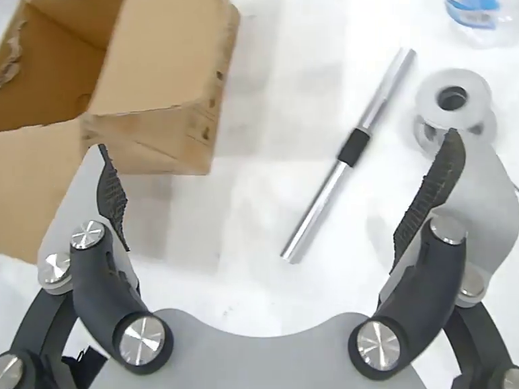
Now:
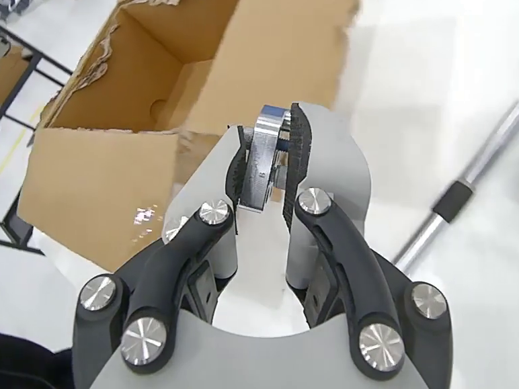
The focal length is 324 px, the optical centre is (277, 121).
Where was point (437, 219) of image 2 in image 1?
[341, 165]
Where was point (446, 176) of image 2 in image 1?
[347, 126]
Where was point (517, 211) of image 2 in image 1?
[407, 146]
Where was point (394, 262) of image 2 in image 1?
[308, 209]
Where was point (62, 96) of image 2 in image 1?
out of view
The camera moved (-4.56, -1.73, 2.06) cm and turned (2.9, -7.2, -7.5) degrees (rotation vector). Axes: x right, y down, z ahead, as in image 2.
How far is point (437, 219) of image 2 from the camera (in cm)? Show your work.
Same point in image 1: (341, 165)
Lens distortion: too large to triangulate
Depth by eye ≈ 26.1 cm
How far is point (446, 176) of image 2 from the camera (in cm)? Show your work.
Same point in image 1: (347, 126)
Lens distortion: too large to triangulate
Depth by eye ≈ 28.3 cm
